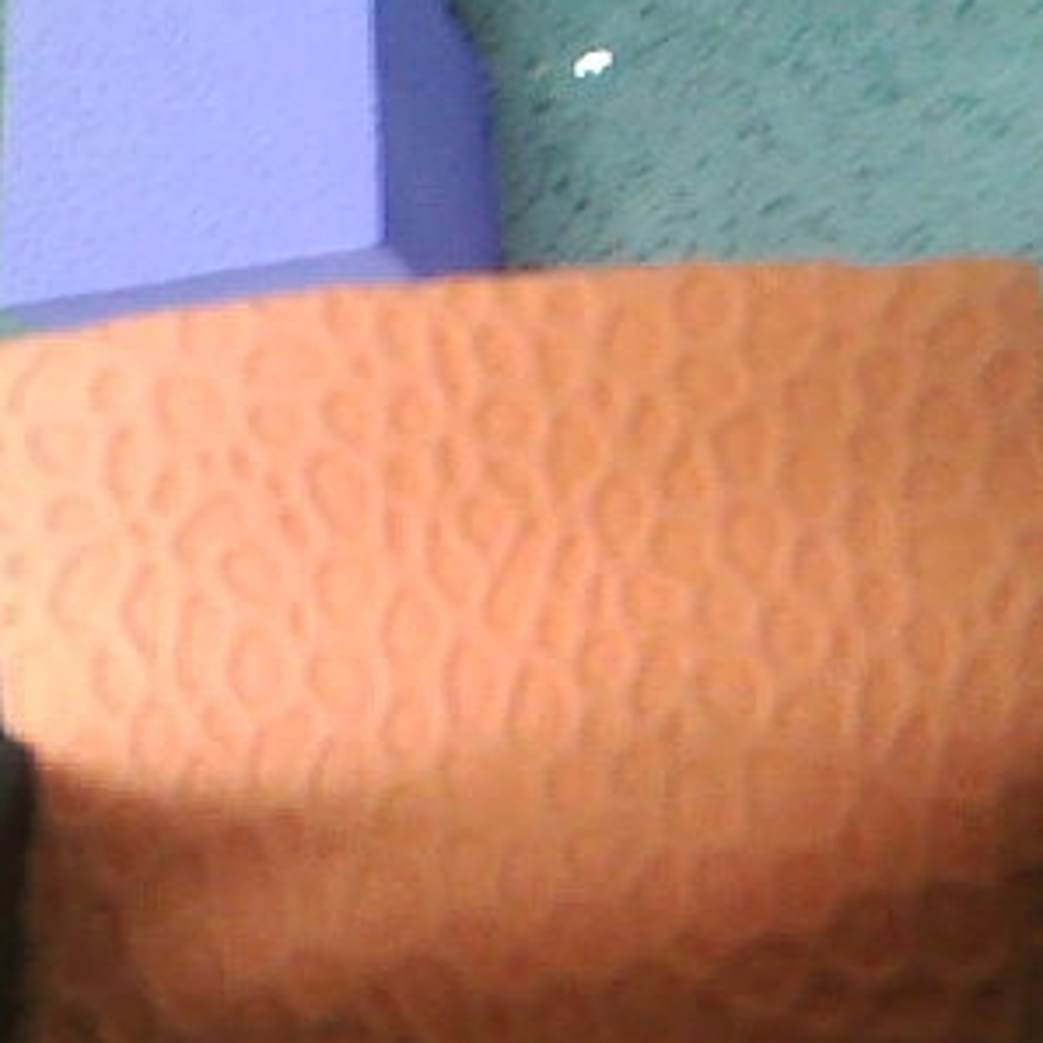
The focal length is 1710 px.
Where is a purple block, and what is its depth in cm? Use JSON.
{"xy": [232, 110], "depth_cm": 25.0}
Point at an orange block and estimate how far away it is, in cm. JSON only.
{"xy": [509, 561], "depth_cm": 8.9}
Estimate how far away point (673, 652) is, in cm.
8.9
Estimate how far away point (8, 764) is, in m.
0.09
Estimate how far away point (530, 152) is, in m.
0.30
